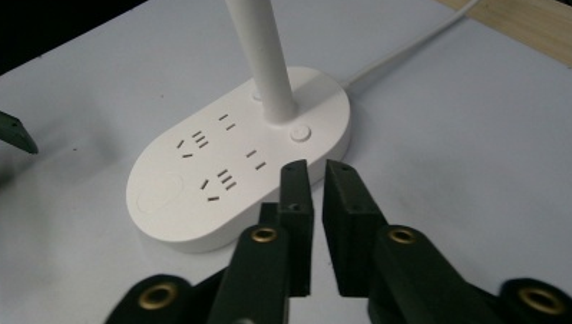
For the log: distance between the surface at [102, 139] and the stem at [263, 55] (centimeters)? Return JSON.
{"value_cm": 20.9}

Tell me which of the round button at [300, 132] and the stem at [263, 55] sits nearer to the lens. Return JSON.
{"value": "stem"}

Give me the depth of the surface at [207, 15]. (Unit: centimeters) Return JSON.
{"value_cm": 37.7}

